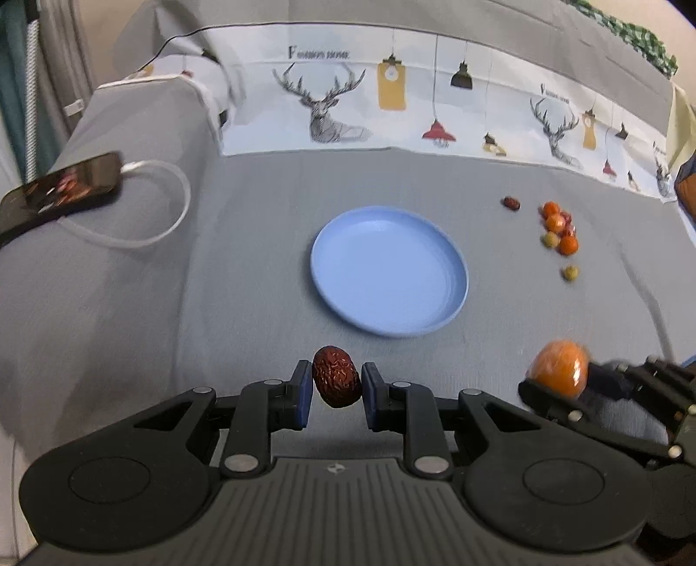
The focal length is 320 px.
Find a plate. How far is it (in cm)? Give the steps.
Position in the image: (389, 270)
Endpoints: (313, 243), (464, 302)
Span in the image = √((464 - 313)² + (302 - 243)²) = 162 px
Actual span ≈ 19.8 cm
Distance from the camera = focal length · actual span / span in the image = 320 · 19.8 / 162 = 39.1 cm
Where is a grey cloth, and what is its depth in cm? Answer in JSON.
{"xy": [244, 270], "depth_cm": 39.4}
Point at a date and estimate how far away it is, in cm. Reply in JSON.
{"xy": [336, 377], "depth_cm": 13.6}
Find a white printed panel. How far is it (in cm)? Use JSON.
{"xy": [392, 109], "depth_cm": 60.0}
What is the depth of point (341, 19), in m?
0.483
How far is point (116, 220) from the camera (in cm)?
23.8
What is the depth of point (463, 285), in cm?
38.2
